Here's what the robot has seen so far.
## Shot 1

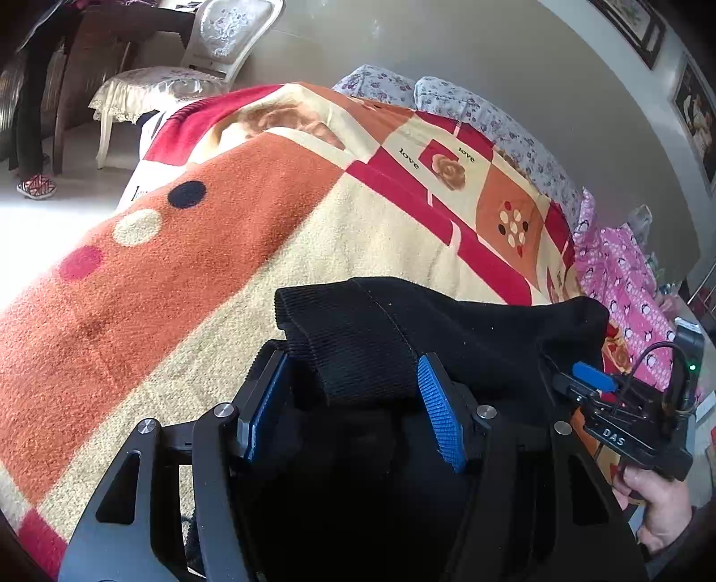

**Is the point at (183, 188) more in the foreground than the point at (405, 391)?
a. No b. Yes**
a

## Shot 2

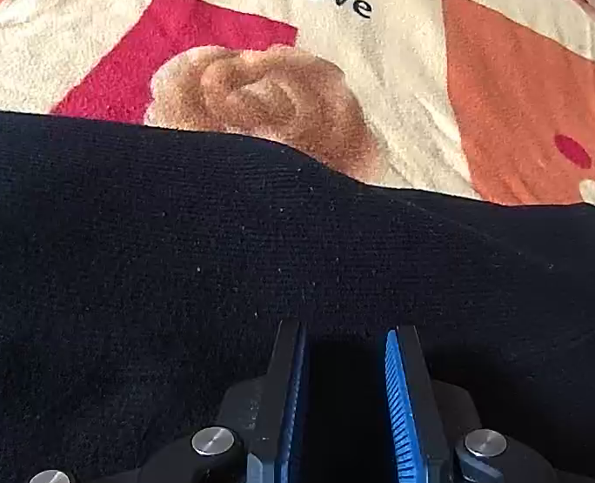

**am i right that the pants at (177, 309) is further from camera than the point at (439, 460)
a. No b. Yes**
b

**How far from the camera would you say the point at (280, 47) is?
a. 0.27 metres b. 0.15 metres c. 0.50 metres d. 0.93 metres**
a

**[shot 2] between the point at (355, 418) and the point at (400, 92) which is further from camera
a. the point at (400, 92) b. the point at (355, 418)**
a

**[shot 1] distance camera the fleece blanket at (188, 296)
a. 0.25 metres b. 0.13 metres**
b

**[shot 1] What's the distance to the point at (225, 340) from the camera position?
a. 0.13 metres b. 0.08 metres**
a

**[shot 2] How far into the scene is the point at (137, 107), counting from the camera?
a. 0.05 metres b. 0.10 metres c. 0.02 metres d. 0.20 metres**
d

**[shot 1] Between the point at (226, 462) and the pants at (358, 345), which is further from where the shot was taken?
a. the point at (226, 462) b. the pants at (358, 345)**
b

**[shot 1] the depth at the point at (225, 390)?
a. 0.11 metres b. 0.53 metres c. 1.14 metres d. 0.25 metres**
a

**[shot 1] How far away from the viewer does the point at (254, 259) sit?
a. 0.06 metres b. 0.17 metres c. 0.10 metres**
b

